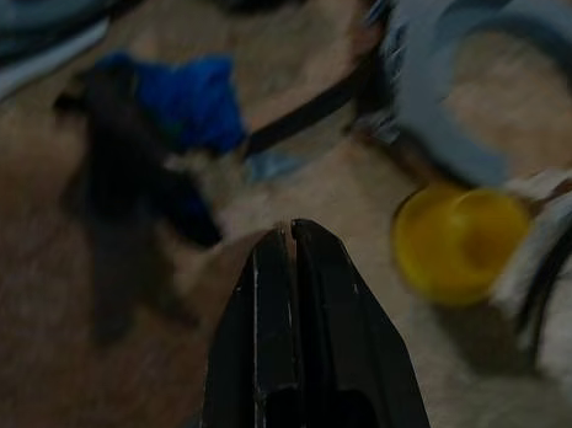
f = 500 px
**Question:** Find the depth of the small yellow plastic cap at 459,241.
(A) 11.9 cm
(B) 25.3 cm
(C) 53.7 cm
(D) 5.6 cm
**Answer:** A

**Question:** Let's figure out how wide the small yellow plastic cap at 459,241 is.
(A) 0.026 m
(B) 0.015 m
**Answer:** A

